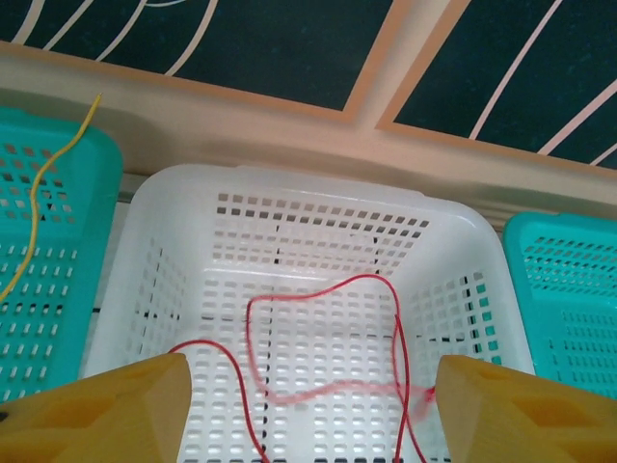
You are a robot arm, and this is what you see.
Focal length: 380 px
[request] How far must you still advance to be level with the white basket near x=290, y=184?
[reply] 18.7 cm
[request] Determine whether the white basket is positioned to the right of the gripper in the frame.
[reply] no
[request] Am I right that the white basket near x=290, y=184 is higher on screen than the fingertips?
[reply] yes
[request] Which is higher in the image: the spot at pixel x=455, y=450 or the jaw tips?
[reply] the jaw tips
